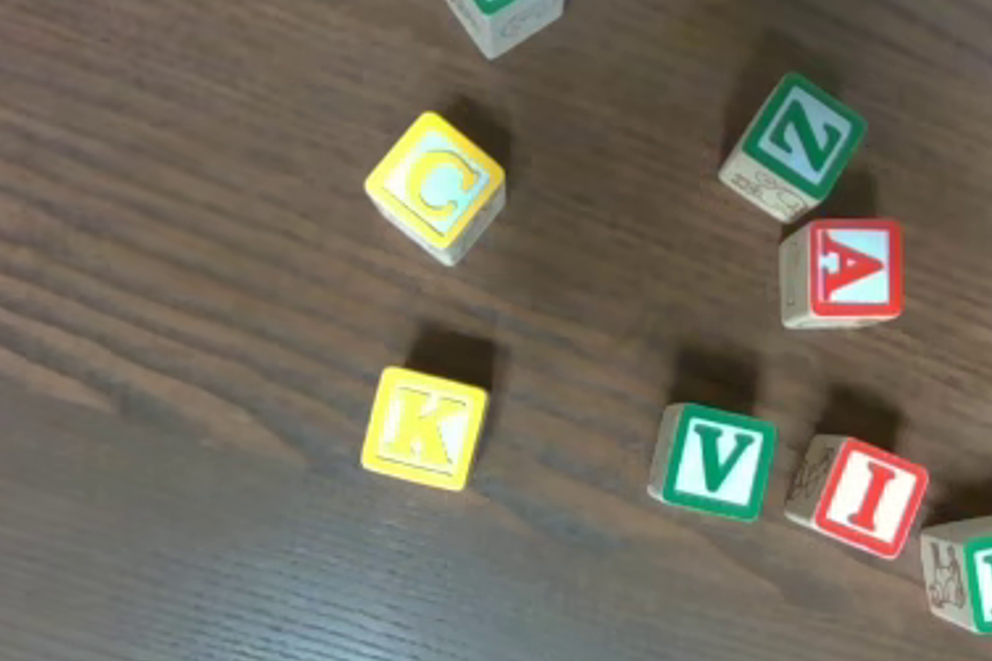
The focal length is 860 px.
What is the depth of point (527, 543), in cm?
27.6
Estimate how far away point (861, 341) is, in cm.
28.9
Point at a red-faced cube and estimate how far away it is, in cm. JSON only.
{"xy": [840, 256], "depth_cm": 25.7}
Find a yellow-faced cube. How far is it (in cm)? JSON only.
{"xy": [438, 180], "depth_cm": 24.2}
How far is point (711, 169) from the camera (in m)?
0.282
